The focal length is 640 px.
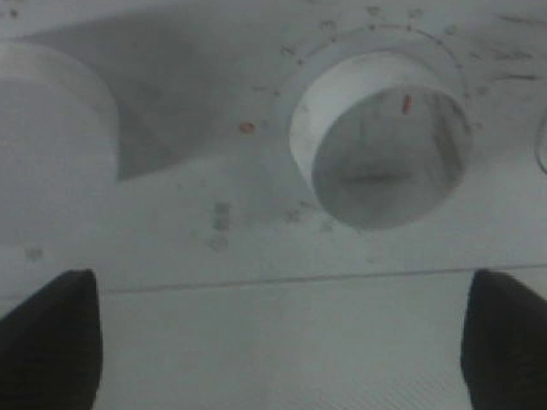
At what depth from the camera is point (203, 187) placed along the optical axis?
14.7 cm

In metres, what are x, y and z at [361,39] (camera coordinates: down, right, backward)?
(-0.035, 0.019, -0.133)

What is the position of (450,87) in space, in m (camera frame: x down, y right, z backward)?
(-0.027, 0.040, -0.144)

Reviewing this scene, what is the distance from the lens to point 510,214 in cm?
17.3

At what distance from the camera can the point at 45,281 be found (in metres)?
0.153

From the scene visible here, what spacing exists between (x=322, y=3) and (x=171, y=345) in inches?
3.88

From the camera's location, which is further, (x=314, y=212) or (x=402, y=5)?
(x=314, y=212)

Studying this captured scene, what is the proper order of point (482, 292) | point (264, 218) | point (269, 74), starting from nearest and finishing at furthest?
point (482, 292), point (269, 74), point (264, 218)

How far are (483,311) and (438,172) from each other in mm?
36

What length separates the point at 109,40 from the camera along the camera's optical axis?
0.122 metres

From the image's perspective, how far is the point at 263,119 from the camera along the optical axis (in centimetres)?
13.9

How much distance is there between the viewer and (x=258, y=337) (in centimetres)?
18.0

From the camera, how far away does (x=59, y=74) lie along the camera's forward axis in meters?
0.113

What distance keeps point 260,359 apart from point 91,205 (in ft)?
0.268

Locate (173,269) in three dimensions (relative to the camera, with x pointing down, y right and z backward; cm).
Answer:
(1.6, -2.4, -15.9)

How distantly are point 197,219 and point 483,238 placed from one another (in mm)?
79

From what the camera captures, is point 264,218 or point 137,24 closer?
point 137,24

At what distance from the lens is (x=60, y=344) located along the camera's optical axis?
0.104m

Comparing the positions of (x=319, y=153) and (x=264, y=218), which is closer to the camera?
(x=319, y=153)

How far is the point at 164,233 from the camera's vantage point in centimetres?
15.2

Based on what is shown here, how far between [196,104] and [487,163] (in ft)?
0.248

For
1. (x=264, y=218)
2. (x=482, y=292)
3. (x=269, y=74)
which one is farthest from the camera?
(x=264, y=218)

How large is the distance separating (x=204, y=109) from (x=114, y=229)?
1.43 inches
